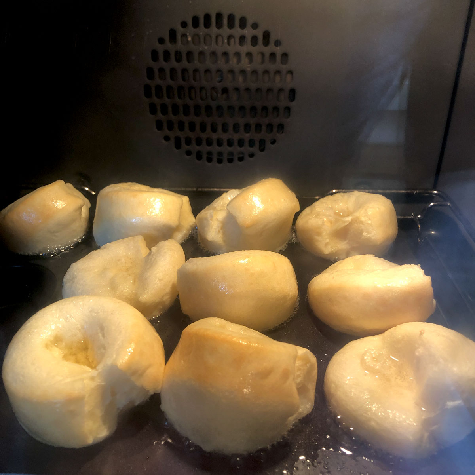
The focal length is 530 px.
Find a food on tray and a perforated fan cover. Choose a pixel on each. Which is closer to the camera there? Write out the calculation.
Food on tray: at (236, 386), depth ≈ 35.4 cm
Perforated fan cover: at (219, 87), depth ≈ 51.6 cm
Compare the depths: 35.4 < 51.6
Closer to the camera: food on tray
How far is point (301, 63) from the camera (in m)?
0.501
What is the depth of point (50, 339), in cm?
38.7
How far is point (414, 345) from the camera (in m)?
0.388
